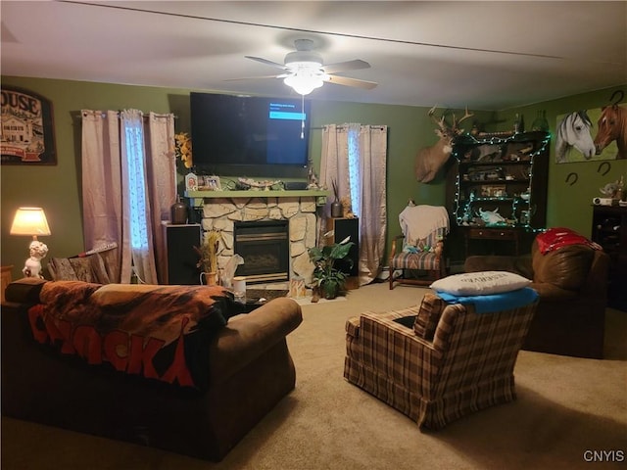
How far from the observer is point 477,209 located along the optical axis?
19.3 ft

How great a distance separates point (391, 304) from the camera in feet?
15.3

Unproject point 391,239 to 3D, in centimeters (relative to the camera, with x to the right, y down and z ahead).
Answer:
(108, 6, 591)

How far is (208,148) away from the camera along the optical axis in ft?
15.5

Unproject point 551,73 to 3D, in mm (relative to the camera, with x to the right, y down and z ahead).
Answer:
(2277, -1544, 4086)

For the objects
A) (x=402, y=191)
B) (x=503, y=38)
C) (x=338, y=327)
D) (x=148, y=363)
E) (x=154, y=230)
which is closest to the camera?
(x=148, y=363)

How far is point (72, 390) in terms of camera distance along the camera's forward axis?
2.21 metres

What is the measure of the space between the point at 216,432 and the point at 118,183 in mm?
3358

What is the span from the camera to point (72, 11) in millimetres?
2578

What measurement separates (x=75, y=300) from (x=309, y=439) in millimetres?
1370

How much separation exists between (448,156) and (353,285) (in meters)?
2.12

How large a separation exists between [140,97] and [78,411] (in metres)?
3.48

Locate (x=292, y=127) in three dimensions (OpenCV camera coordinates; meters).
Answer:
(-0.25, -1.27, 5.06)

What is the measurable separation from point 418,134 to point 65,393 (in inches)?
199

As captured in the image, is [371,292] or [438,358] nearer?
[438,358]

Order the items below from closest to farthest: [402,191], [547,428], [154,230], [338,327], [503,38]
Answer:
[547,428]
[503,38]
[338,327]
[154,230]
[402,191]

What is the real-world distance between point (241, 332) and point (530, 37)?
2.84 m

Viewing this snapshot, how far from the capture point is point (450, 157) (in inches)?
226

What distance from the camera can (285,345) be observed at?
267 centimetres

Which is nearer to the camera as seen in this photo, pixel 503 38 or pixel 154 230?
pixel 503 38

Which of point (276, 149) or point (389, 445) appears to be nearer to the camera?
point (389, 445)

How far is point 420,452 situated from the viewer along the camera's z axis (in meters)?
2.11

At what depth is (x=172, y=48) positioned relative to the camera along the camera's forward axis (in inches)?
131
